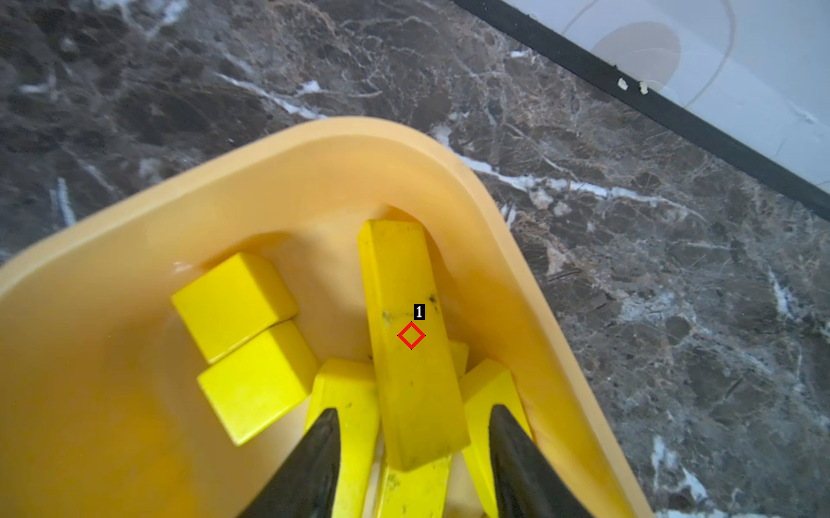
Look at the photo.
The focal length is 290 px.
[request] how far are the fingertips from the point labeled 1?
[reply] 0.031 metres
